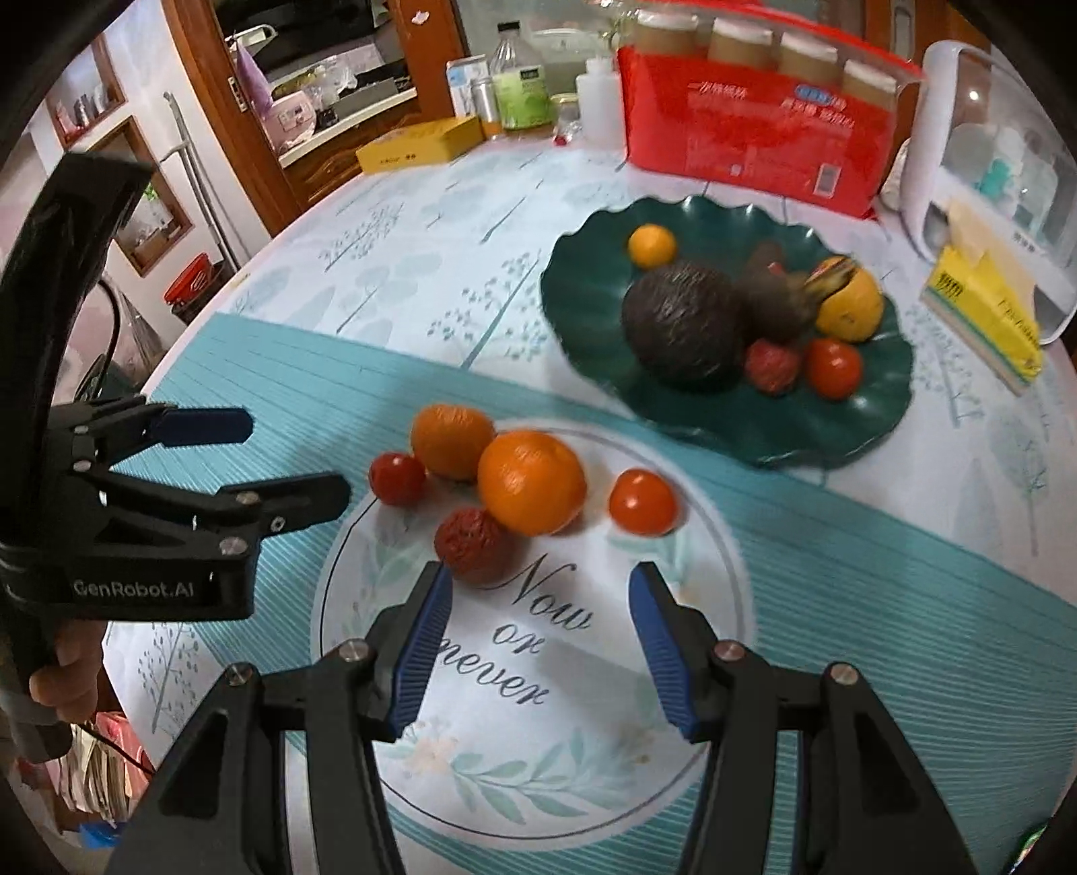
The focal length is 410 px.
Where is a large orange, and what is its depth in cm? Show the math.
Location: (532, 484)
Edge pixels: (478, 483), (585, 483)
Span in the image = 585 - 478 = 107 px
Real span ~ 4.2 cm
Distance = focal length * real span / span in the image = 410 * 4.2 / 107 = 16.1 cm
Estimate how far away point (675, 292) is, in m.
0.167
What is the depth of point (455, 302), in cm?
27.2
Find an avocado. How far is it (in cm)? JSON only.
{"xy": [682, 314], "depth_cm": 16.4}
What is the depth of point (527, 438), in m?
0.162
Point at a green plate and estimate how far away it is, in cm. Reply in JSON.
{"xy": [589, 274], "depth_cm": 24.5}
